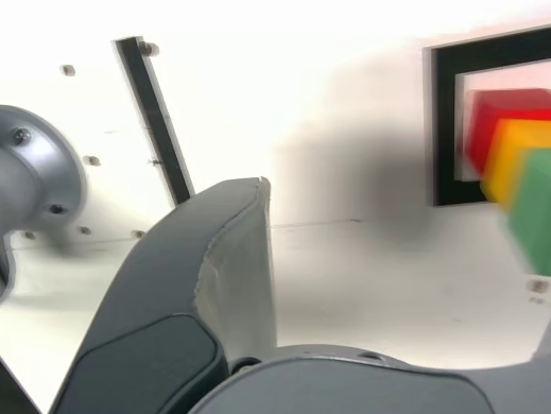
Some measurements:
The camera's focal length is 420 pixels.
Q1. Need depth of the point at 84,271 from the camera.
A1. 37.2 cm

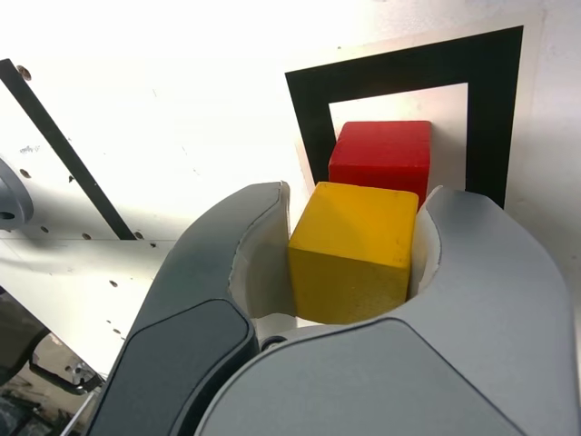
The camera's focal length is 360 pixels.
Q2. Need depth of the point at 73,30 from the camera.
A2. 18.9 cm

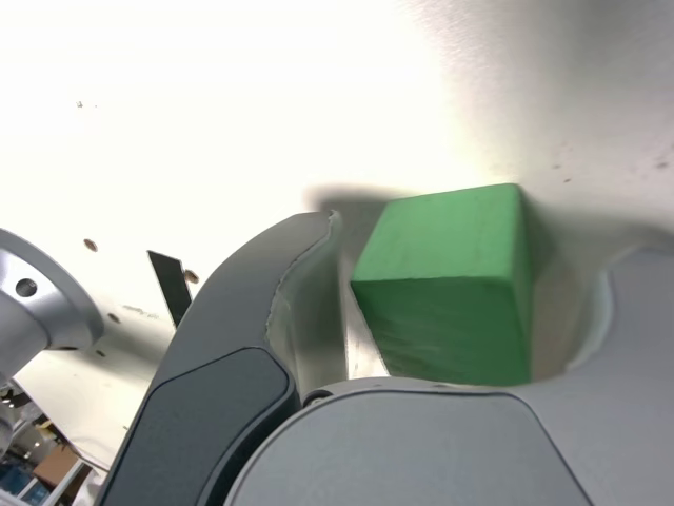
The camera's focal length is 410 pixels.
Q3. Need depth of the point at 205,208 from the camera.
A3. 16.9 cm

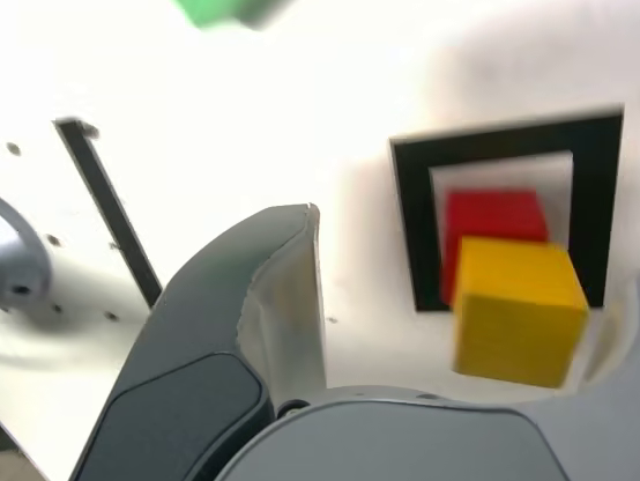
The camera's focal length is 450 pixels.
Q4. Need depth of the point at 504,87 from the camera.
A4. 19.6 cm

